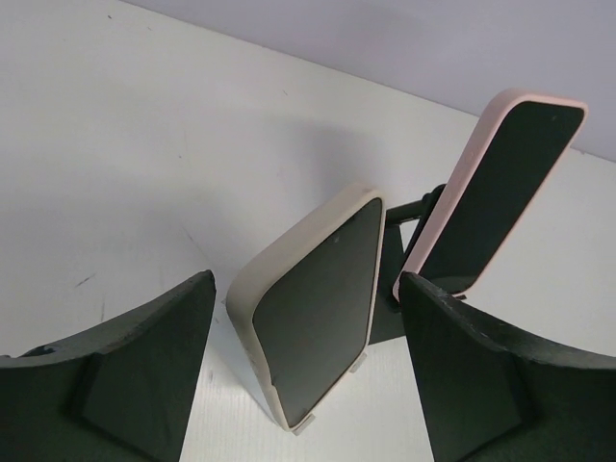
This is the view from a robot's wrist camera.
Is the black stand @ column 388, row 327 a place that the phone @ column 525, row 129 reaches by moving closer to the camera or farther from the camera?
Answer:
farther
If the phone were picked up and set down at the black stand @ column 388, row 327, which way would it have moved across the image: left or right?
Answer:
left
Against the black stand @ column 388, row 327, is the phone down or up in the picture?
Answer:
up
